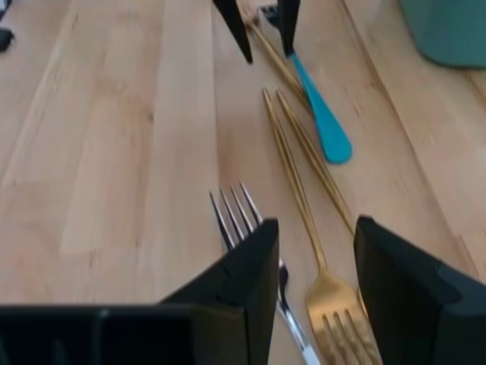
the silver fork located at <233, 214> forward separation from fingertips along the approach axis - 98 millimeters
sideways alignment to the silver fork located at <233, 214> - Left 44 millimeters
